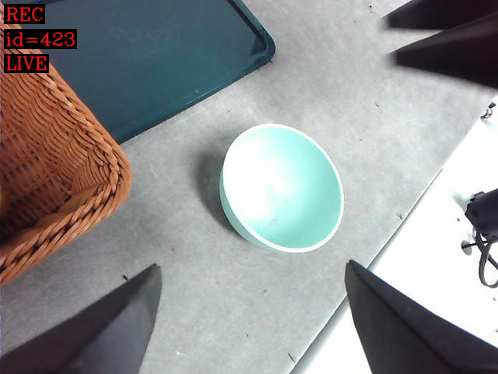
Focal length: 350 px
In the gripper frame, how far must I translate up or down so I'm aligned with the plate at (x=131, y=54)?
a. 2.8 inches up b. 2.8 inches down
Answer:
a
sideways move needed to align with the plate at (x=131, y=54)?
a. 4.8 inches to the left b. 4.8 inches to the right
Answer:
a
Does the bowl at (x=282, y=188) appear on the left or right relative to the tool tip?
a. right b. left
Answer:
a
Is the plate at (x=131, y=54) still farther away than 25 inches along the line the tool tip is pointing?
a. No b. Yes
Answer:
a
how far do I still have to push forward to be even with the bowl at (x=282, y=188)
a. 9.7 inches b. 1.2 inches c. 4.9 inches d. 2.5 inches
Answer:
a
